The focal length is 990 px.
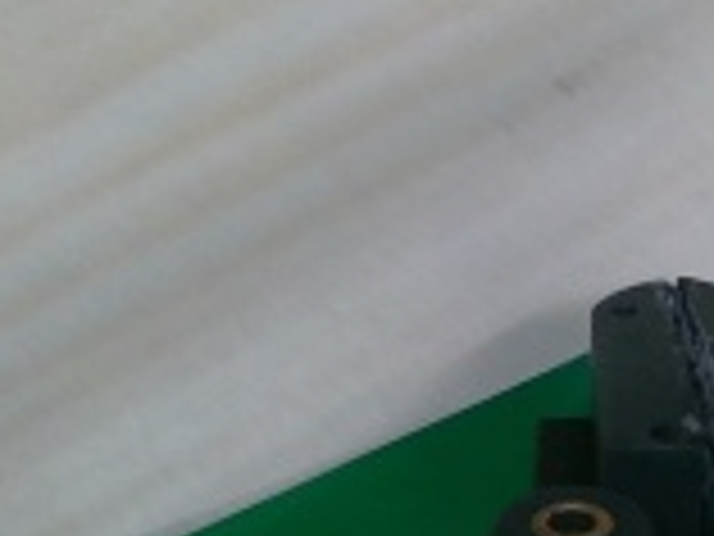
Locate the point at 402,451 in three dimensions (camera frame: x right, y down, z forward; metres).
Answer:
(0.006, 0.022, 0.117)

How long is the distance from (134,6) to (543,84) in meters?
0.059

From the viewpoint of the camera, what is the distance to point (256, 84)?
0.139 metres

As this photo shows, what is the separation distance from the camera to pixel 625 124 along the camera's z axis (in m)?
0.122

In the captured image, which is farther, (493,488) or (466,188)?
(466,188)

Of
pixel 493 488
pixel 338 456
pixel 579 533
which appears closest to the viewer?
pixel 579 533

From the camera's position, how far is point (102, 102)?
0.474ft

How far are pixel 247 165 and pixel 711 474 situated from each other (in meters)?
0.080

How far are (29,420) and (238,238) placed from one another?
0.033 meters

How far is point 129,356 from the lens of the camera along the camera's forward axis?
0.130m

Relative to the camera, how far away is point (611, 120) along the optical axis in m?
0.123

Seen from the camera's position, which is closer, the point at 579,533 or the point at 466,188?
the point at 579,533

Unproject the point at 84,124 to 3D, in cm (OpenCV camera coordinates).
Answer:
(-3.5, -1.9, 14.4)

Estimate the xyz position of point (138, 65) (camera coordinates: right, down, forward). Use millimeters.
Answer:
(-28, -27, 145)

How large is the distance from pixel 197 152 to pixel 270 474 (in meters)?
0.044

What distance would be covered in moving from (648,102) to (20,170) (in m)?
0.083

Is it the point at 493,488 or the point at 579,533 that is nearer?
the point at 579,533

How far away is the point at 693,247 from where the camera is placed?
115mm

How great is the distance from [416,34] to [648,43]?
0.101 feet

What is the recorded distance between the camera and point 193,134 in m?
0.139

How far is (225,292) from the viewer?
0.130m

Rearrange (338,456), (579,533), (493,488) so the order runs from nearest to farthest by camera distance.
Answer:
(579,533)
(493,488)
(338,456)

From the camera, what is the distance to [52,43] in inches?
5.90
